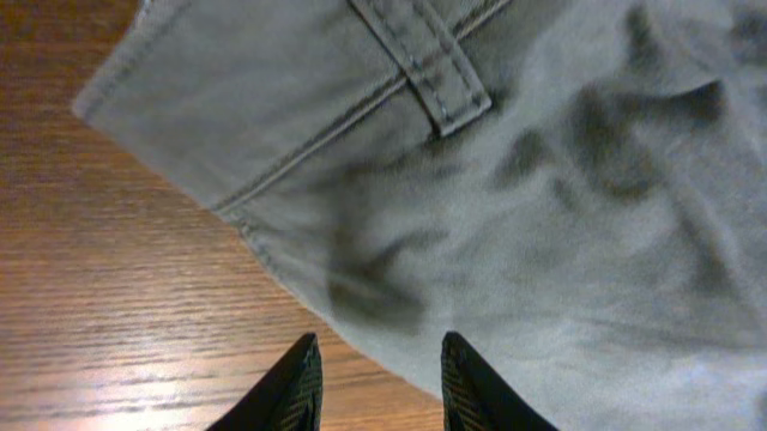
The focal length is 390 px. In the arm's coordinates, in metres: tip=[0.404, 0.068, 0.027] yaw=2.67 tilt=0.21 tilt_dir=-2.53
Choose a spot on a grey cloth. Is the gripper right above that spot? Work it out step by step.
Grey cloth: at (539, 222)
Going straight down, the gripper lands at: (371, 286)
Offset right in the picture ≈ 0.058 m
Offset up in the picture ≈ 0.021 m
Picture right, in the arm's axes = (cos(yaw), sin(yaw)) = (cos(2.67), sin(2.67)) = (-0.891, 0.454)
Picture up, in the arm's axes = (-sin(yaw), cos(yaw)) = (-0.454, -0.891)
Move = offset right × picture right + offset up × picture up = 0.058 × (-0.891, 0.454) + 0.021 × (-0.454, -0.891) = (-0.061, 0.008) m
New position = tip + move = (0.404, 0.068) + (-0.061, 0.008) = (0.343, 0.076) m
Length of the move = √((-0.061)² + 0.008²) = 0.062 m
Lined up (within 0.02 m)? 0.062 ≥ 0.02, so no
